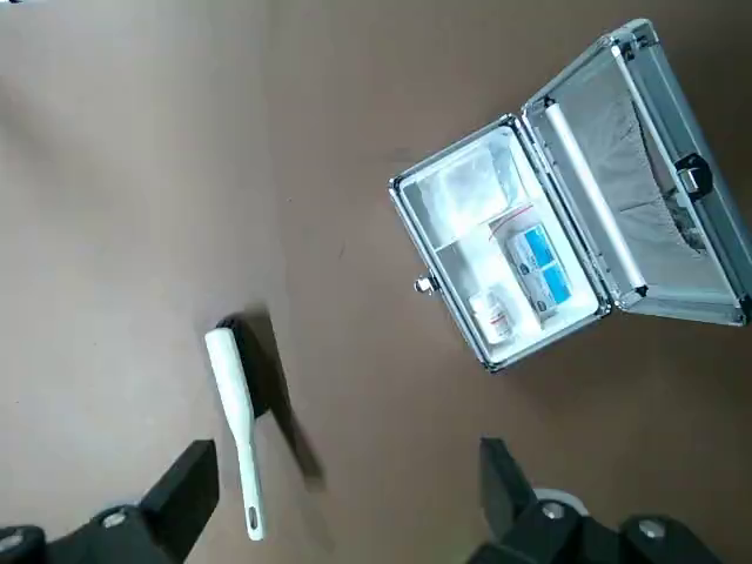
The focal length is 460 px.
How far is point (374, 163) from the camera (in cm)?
61.2
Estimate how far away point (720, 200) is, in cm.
34.3
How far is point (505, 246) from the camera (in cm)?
53.0
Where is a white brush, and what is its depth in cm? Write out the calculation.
Position in the image: (220, 340)
Edges: (218, 327), (264, 531)
Size in the image = √((264 − 218)² + (531 − 327)²) = 209 px
Real size ≈ 27.3 cm
Distance = focal length × real size / size in the image = 460 × 27.3 / 209 = 60.1 cm
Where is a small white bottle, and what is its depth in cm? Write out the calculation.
Position in the image: (489, 310)
Edges: (481, 292), (502, 340)
Size in the image = √((502 − 481)² + (340 − 292)²) = 52 px
Real size ≈ 6.1 cm
Distance = focal length × real size / size in the image = 460 × 6.1 / 52 = 54.0 cm
